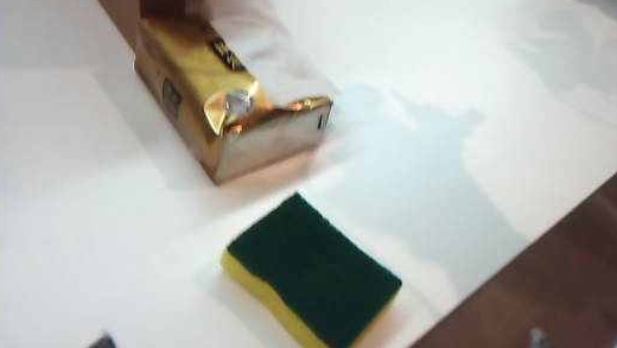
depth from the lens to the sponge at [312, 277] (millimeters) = 351
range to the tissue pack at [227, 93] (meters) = 0.392
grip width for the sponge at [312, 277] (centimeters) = 6.9
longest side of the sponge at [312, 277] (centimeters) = 10.1
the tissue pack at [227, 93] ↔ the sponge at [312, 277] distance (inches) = 5.8
